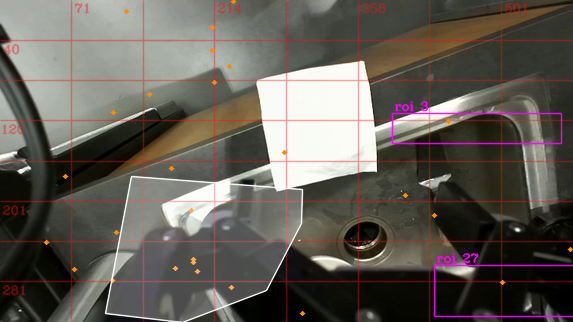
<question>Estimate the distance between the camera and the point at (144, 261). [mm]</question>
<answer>95</answer>
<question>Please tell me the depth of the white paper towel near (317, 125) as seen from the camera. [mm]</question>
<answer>431</answer>
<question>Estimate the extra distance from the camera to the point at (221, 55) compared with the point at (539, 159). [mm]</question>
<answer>736</answer>
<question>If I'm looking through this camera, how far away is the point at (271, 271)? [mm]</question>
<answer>86</answer>
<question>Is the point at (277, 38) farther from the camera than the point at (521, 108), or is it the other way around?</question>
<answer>point at (277, 38)</answer>
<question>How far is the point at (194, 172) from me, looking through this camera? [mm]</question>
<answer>457</answer>
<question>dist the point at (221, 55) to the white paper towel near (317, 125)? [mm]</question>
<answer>873</answer>
